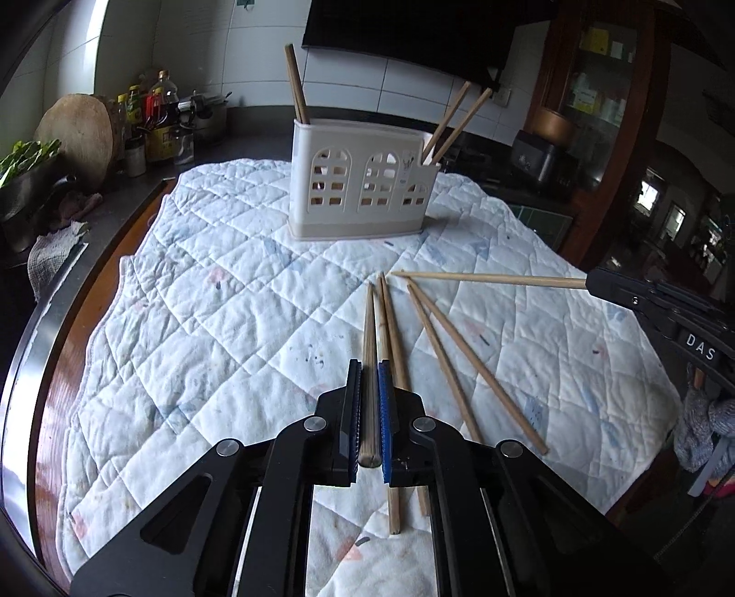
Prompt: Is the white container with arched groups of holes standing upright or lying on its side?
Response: Standing upright

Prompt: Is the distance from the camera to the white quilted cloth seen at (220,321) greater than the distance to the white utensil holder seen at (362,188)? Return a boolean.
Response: false

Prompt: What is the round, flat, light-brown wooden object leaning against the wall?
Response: A cutting board

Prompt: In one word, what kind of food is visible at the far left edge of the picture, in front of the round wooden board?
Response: Greens

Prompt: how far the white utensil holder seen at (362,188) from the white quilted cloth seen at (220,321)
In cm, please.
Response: 21.6 cm

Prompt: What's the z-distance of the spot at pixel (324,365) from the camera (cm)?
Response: 21.5 cm

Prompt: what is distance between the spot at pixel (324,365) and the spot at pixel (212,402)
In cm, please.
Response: 9.2 cm

